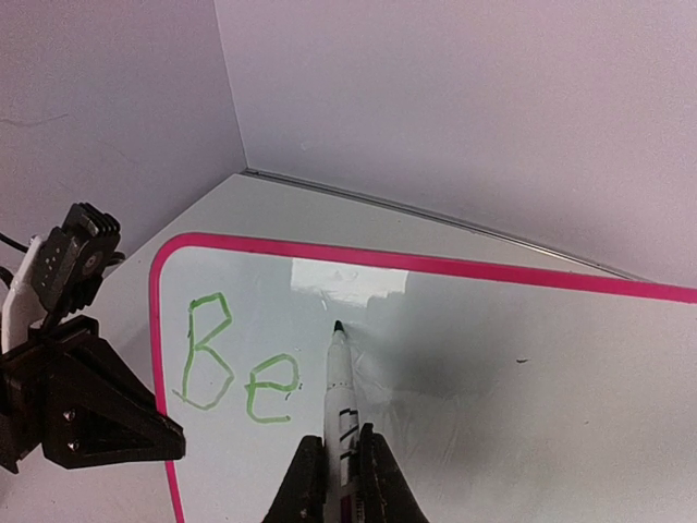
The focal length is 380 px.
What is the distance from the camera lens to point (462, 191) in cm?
55.6

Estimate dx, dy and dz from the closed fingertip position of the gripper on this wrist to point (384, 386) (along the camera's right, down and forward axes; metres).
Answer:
(0.016, 0.000, 0.055)

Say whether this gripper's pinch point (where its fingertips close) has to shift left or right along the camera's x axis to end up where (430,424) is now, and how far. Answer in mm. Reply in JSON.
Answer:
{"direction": "right", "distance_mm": 36}

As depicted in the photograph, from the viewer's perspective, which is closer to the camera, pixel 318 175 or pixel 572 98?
pixel 572 98

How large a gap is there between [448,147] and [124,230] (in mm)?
547

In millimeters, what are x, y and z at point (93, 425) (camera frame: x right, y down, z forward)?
(-141, 93, 168)

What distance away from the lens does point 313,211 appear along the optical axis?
0.612m

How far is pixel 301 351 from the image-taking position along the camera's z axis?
15.6cm

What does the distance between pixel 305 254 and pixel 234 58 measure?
62.4 centimetres

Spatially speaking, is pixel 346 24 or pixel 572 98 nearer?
pixel 572 98

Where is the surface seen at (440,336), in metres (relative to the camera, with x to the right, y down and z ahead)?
(0.039, 0.029, 0.142)

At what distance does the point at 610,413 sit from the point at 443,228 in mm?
442

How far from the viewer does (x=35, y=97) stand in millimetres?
356

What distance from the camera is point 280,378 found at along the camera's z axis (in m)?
0.159

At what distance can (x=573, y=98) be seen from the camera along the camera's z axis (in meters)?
0.369

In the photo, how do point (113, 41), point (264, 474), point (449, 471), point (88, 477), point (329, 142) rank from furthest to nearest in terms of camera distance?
point (329, 142) > point (113, 41) > point (88, 477) > point (264, 474) > point (449, 471)

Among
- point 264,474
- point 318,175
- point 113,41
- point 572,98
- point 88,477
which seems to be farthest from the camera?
point 318,175

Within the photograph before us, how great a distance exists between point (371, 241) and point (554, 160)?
0.286 m

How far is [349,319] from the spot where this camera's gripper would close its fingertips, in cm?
6.3

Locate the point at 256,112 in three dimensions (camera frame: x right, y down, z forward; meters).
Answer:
(-0.165, -0.291, 0.680)

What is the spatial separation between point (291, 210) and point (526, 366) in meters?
0.527

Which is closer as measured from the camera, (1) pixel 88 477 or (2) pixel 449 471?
(2) pixel 449 471

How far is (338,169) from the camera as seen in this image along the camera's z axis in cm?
66.5

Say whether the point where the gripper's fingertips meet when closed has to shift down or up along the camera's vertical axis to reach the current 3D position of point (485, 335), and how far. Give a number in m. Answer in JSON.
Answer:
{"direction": "up", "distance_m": 0.023}

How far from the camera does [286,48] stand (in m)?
0.545

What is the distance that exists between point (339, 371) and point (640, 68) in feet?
1.520

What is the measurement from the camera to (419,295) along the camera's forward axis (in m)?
0.143
